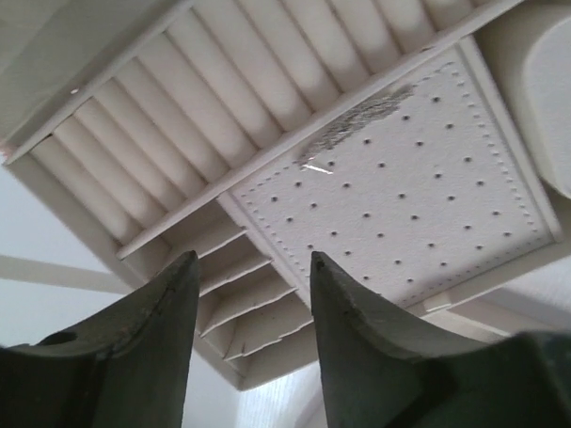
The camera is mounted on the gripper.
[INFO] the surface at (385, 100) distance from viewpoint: 0.15 m
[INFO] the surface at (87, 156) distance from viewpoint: 0.17 m
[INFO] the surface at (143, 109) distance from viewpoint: 0.16 m
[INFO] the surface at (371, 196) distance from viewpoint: 0.17 m
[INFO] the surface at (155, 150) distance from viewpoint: 0.17 m
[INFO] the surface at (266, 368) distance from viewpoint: 0.22 m
